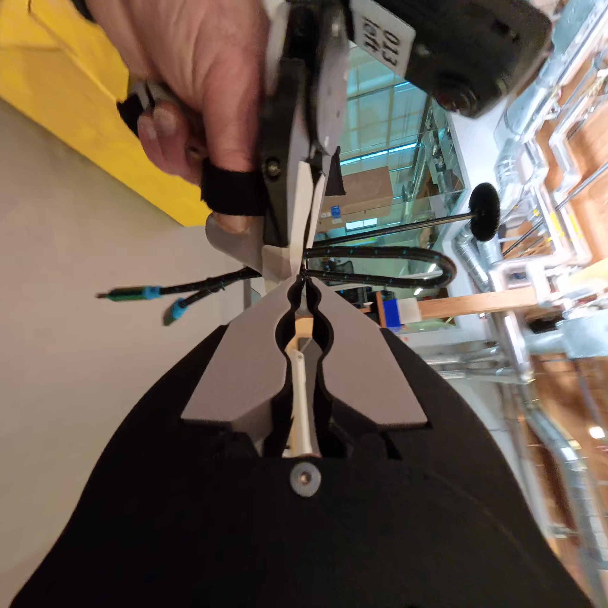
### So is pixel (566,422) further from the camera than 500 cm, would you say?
Nope.

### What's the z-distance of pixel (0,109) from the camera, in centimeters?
Approx. 23.5 cm.

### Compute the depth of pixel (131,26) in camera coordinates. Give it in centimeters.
Approx. 10.9 cm.

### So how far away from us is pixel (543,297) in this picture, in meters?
Approx. 2.307 m.

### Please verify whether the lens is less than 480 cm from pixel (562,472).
Yep.

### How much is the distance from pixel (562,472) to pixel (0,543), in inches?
Approx. 152.5 in.

